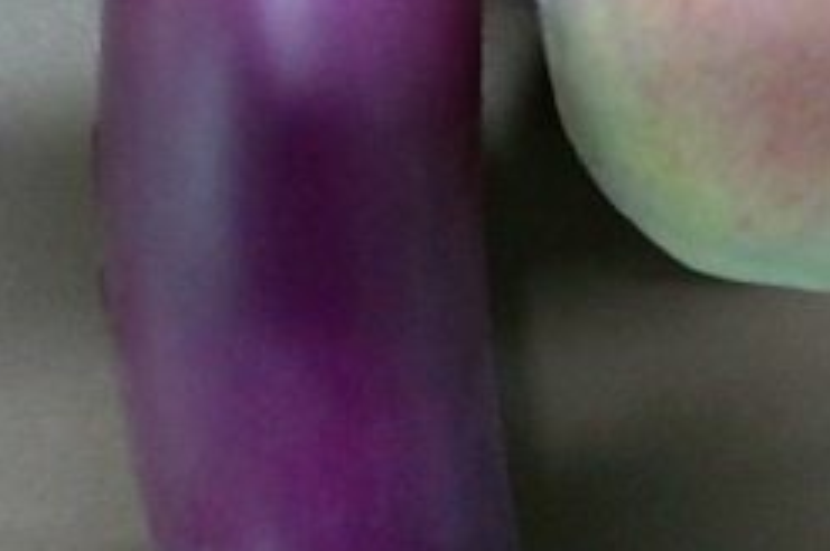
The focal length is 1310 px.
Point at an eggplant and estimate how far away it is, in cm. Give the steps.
Position in the image: (327, 357)
Opposite edges: (110, 302), (484, 261)
Apparent size = √((484 − 110)² + (302 − 261)²) = 376 px
Real size ≈ 3.9 cm
Depth = focal length × real size ÷ apparent size = 1310 × 3.9 ÷ 376 = 13.6 cm
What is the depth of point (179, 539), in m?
0.128
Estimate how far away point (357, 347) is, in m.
0.125
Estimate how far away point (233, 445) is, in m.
0.124
